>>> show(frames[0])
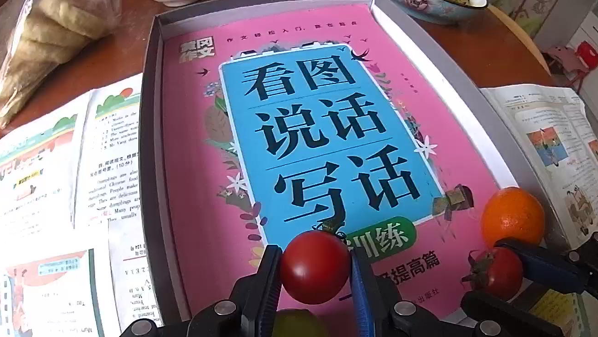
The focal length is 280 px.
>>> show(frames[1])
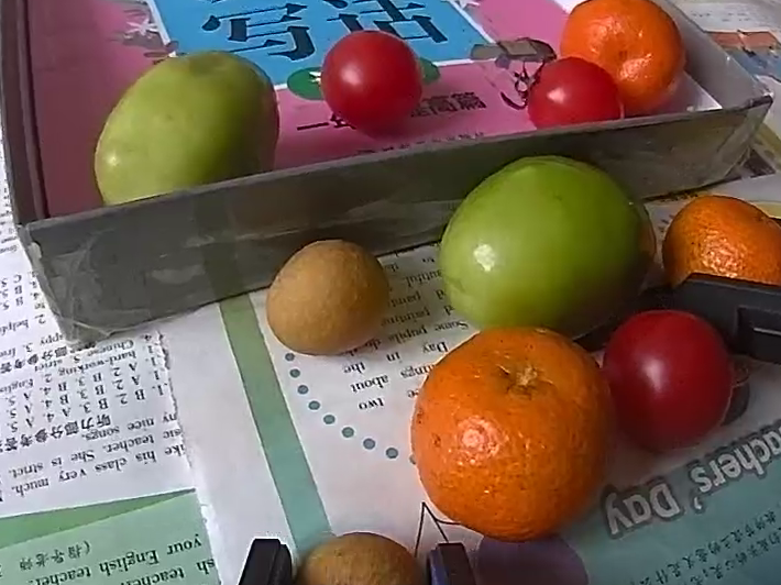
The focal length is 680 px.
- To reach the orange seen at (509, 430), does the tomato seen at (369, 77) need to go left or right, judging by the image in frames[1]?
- Right
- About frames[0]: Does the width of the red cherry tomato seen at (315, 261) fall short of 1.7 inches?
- Yes
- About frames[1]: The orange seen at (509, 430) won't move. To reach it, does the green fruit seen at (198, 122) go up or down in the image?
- Down
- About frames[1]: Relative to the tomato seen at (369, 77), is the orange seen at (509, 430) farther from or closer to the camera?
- Closer
